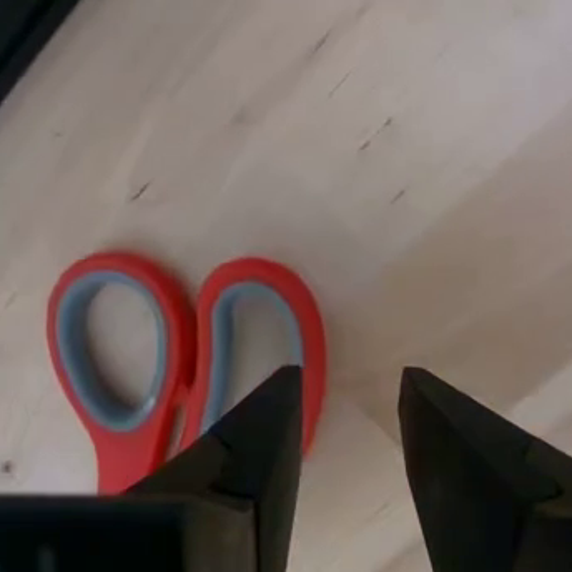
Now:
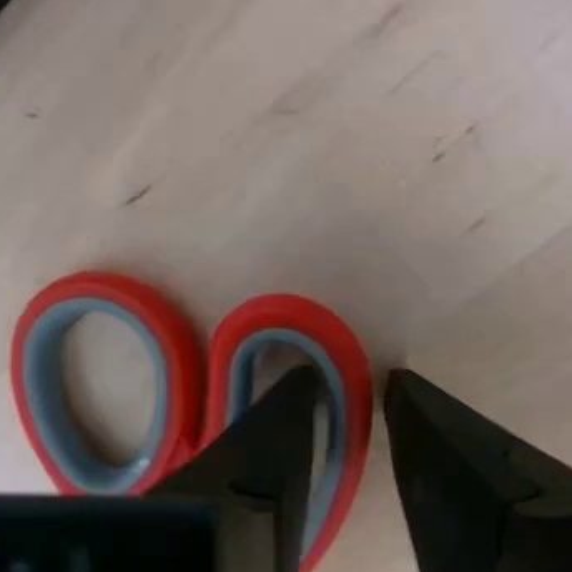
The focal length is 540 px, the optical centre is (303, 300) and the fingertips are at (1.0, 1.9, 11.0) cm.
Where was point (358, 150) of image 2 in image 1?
[304, 144]
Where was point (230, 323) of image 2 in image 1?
[212, 280]
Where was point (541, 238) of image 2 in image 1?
[450, 202]
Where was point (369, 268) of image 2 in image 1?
[319, 235]
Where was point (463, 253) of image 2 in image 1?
[392, 218]
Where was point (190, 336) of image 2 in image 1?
[184, 296]
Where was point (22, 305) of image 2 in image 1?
[53, 282]
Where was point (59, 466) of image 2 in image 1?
[88, 411]
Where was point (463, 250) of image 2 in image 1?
[392, 215]
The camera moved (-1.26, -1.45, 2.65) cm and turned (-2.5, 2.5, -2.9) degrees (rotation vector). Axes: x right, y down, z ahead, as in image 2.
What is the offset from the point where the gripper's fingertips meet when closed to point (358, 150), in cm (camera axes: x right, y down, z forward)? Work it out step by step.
Same point in image 1: (304, 144)
Lens distortion: small
With the camera's turn undone = (304, 144) rotated by (2.5, -2.5, 2.9) degrees = (289, 118)
Shift in x = 289 - 358 = -69 px
Pixels from centre = 289 - 303 = -14 px
Depth = (focal length × move right - pixels from centre × move ahead) / shift = (540 × (-1.26) - (-14) × 2.65) / (-69) = (-680.4 - (-37.1)) / (-69) = -643.3 / (-69) = 9.3 cm
Right of the camera = (x - centre x) × depth / focal length = (358 - 303) × 9.3 / 540 = 0.9 cm
Down from the camera = (y - centre y) × depth / focal length = (150 - 300) × 9.3 / 540 = -2.6 cm
From the fingertips = (right, down, depth) - fingertips = (0.9, -2.6, 9.3) - (1.0, 1.9, 11.0) = (-0.1, -4.5, -1.7) cm
Between the fingers? no
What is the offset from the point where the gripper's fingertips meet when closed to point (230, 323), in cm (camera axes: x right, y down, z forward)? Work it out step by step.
Same point in image 1: (212, 280)
Lens distortion: small
With the camera's turn undone = (212, 280) rotated by (2.5, -2.5, 2.9) degrees = (189, 251)
Shift in y = 251 - 323 = -72 px
Pixels from centre = 251 - 300 = -49 px
Depth = (focal length × move down - pixels from centre × move ahead) / shift = (540 × (-1.45) - (-49) × 2.65) / (-72) = (-783 - (-129.85)) / (-72) = -653.15 / (-72) = 9.1 cm
Right of the camera = (x - centre x) × depth / focal length = (230 - 303) × 9.1 / 540 = -1.2 cm
Down from the camera = (y - centre y) × depth / focal length = (323 - 300) × 9.1 / 540 = 0.4 cm
From the fingertips = (right, down, depth) - fingertips = (-1.2, 0.4, 9.1) - (1.0, 1.9, 11.0) = (-2.2, -1.5, -1.9) cm
Between the fingers? no
